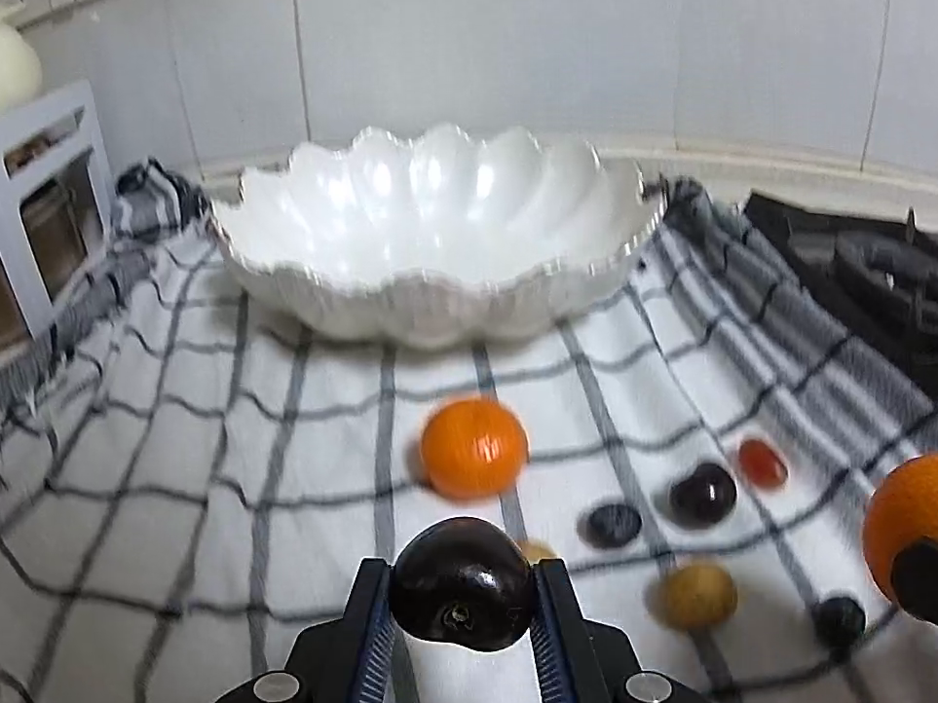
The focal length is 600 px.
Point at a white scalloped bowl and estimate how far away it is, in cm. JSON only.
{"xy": [443, 238], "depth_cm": 43.2}
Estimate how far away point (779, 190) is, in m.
0.528
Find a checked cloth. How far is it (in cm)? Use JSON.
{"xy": [129, 524], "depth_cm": 24.1}
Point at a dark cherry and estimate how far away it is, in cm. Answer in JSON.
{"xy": [465, 589], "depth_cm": 10.8}
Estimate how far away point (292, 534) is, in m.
0.238
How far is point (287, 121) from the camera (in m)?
0.457
